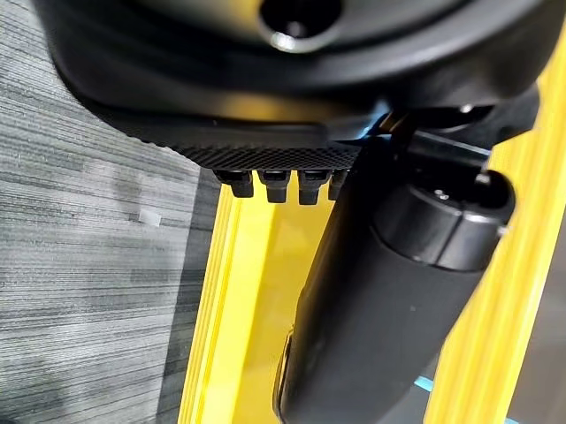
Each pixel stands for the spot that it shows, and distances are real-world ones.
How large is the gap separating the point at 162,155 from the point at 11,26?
27.9 centimetres

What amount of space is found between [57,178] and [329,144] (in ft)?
1.813

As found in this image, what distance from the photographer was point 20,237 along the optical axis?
425 mm

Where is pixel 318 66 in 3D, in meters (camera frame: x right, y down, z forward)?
(0.004, -0.027, 0.046)

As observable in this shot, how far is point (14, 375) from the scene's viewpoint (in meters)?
0.440

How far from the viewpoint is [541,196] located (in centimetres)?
21.7

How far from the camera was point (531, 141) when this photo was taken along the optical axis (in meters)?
0.222

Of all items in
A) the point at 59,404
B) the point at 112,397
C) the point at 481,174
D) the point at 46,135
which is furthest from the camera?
the point at 112,397

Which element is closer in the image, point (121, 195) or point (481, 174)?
point (481, 174)

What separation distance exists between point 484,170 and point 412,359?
5.8 cm

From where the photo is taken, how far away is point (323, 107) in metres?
0.053

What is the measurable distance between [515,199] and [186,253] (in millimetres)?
634

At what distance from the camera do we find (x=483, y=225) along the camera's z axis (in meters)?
0.061

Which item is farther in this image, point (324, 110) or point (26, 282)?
point (26, 282)

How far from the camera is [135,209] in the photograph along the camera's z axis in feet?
1.746

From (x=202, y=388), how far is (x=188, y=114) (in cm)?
54.2

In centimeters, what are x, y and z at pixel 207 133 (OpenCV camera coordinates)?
(-2.1, -2.1, 6.5)

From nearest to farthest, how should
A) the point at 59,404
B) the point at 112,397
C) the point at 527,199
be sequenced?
the point at 527,199, the point at 59,404, the point at 112,397

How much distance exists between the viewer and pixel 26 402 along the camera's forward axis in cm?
45.7

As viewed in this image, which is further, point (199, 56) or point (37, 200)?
point (37, 200)

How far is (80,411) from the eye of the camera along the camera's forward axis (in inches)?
20.45

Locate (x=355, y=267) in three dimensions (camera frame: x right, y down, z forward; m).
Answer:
(0.016, 0.012, 0.073)
